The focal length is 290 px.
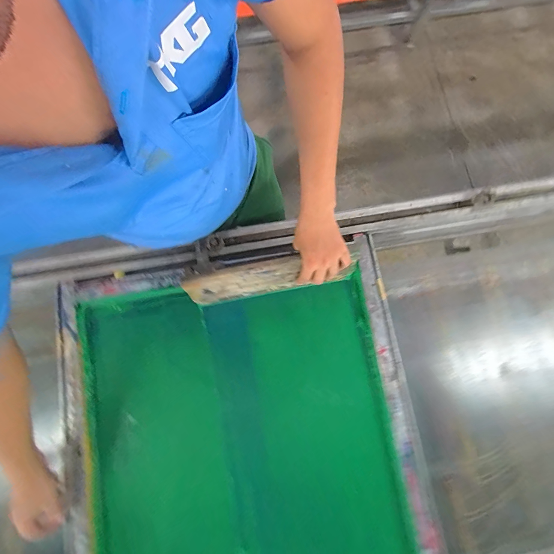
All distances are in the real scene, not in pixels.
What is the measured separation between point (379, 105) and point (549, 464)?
5.571ft

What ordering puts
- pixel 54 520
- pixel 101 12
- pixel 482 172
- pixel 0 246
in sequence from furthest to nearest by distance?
pixel 482 172 > pixel 54 520 > pixel 0 246 > pixel 101 12

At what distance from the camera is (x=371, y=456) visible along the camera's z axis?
0.562 m

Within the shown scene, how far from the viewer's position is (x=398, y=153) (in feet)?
4.961

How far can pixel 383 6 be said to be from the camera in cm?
162.9

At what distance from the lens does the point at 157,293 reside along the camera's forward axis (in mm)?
607

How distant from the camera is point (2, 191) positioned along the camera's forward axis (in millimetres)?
184

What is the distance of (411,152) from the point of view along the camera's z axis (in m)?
1.504

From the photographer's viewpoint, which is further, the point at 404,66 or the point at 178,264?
the point at 404,66

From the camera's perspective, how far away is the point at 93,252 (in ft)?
2.018

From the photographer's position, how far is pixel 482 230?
670 mm

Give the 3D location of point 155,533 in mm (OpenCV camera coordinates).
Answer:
(-230, 487, 551)

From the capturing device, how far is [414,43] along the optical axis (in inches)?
63.76

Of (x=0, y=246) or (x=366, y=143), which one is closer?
(x=0, y=246)

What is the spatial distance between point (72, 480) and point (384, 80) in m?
2.105

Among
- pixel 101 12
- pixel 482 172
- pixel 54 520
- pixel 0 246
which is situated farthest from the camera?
pixel 482 172

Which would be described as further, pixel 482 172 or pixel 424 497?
pixel 482 172

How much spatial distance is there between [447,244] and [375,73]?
4.789 ft

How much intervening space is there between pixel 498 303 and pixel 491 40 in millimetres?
2107

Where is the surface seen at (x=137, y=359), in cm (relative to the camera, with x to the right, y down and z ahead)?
(-29.2, 17.2, 60.5)

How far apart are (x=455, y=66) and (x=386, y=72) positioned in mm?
359

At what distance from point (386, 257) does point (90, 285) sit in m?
0.641

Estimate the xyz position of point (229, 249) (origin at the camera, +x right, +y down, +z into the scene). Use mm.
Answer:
(-103, -58, 623)
